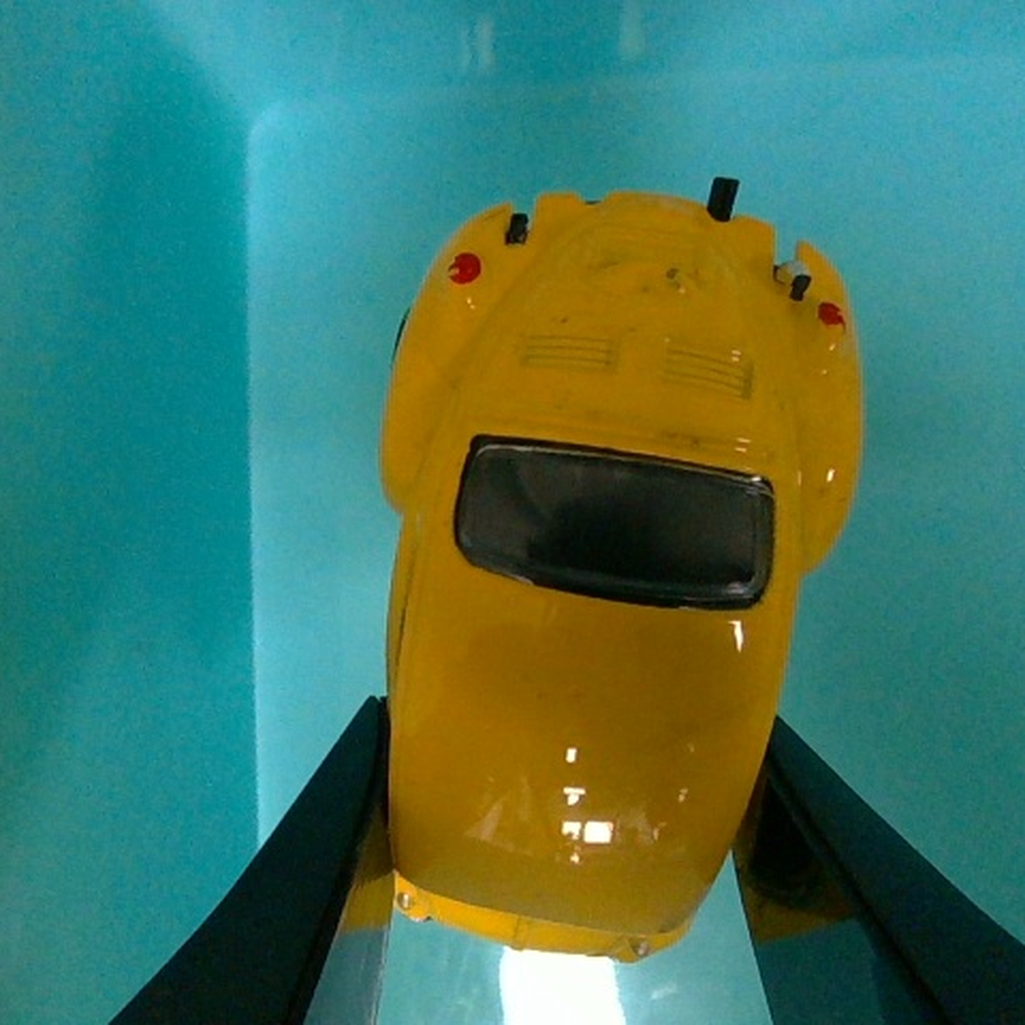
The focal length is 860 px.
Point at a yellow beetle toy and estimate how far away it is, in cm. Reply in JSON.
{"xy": [607, 556], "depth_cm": 7.2}
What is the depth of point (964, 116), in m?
0.192
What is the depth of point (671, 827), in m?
0.075
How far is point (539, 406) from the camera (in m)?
0.073
